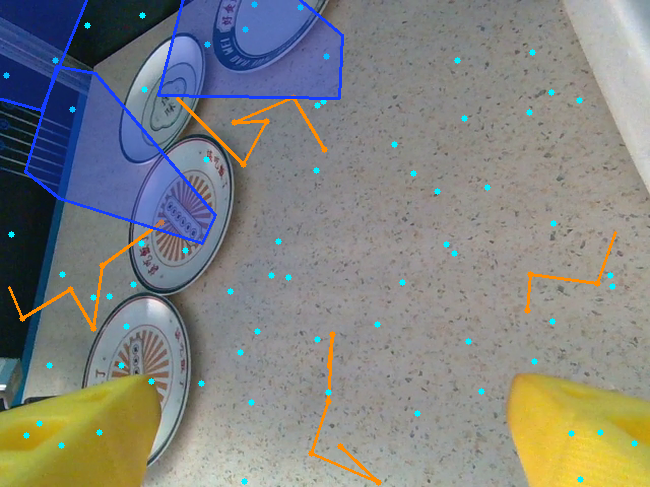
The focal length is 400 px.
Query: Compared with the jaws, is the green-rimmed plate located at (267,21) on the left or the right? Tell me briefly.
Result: That's left.
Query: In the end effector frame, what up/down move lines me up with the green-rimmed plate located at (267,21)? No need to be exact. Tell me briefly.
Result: A correction of 10 cm up.
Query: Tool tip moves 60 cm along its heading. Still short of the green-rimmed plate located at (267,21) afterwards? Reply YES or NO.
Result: NO
